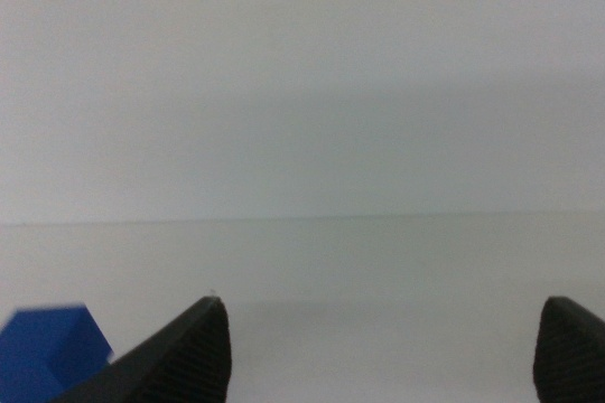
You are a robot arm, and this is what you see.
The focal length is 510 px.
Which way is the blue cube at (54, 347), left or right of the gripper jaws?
Left

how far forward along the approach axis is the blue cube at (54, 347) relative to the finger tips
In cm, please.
Around 17.0 centimetres

